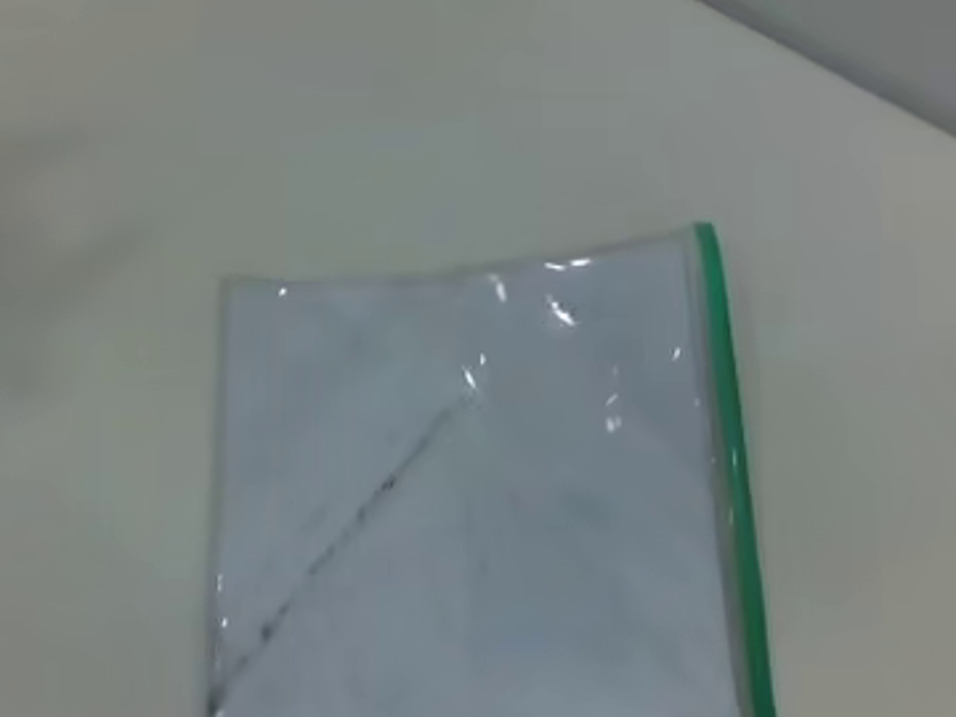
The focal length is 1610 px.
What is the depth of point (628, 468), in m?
0.71
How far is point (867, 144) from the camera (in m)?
0.80
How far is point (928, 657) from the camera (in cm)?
66.5
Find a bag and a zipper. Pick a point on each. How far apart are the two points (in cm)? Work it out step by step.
Bag: at (452, 614), depth ≈ 68.2 cm
Zipper: at (744, 585), depth ≈ 68.3 cm
Gap in the image plane ≈ 12.4 cm
Depth gap = 68.3 - 68.2 = 0.1 cm
Distance = √(gap in the image plane² + depth gap²) = √(12.4² + 0.1²) = 12.4 cm
